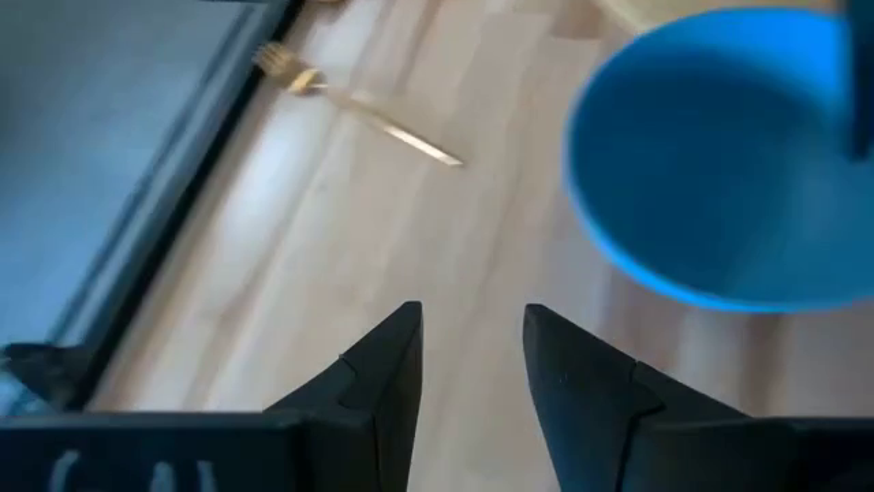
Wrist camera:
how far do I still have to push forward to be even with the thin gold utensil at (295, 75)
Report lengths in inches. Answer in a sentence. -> The approach depth from the fingertips to the thin gold utensil at (295, 75) is about 12.5 in.
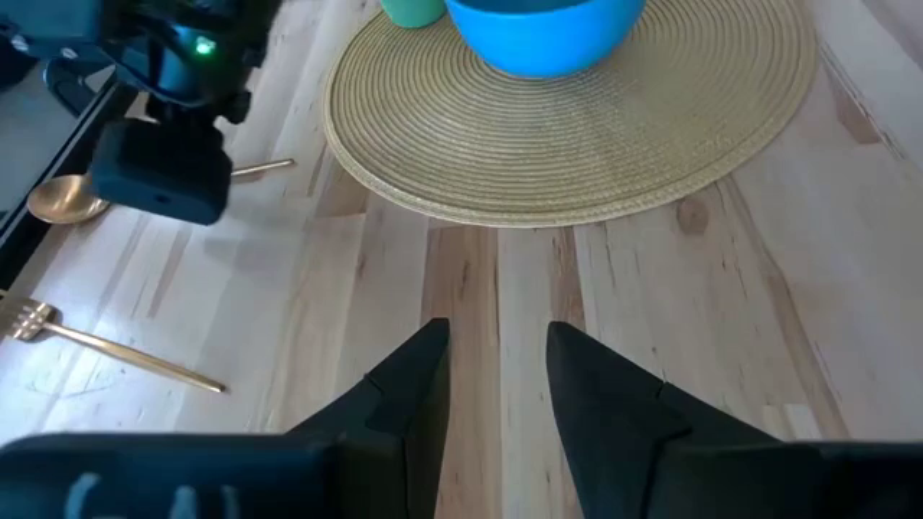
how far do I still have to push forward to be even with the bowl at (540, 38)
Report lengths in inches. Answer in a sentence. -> The approach depth from the fingertips to the bowl at (540, 38) is about 9.2 in.
